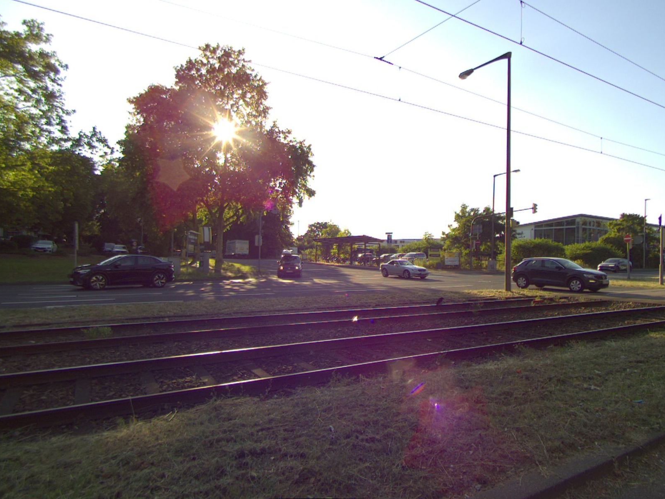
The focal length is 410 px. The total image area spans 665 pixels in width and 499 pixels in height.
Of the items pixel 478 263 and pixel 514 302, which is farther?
pixel 478 263

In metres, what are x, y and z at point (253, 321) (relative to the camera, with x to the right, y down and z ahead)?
(-1.83, 1.60, 9.36)

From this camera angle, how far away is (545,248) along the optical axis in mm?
53150

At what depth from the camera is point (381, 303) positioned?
1258 cm

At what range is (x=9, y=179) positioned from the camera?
26.7 m

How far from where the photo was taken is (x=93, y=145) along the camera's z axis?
27540mm

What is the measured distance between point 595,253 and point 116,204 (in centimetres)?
6392

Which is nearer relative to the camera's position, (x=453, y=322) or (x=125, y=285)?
(x=453, y=322)

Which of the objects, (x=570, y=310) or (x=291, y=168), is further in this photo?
(x=291, y=168)

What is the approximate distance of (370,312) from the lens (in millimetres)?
11023

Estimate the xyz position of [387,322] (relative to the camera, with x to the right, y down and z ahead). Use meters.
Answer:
(1.22, 1.56, 9.13)

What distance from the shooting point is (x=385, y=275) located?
2897cm

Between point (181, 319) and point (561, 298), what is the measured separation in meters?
12.9

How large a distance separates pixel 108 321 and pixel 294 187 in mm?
40832

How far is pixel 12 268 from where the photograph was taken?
2395 cm

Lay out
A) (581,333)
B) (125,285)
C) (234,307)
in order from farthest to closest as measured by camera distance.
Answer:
(125,285) → (234,307) → (581,333)

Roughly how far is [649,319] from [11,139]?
29.4 metres

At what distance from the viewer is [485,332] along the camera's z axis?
8583mm

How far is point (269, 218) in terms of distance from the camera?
77229 mm

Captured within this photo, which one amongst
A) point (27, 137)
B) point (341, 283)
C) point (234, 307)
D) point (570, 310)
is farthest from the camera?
point (27, 137)

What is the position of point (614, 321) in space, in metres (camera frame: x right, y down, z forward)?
(6.81, 1.68, 10.13)

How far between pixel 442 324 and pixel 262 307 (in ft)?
14.9

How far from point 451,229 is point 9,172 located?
42.6m
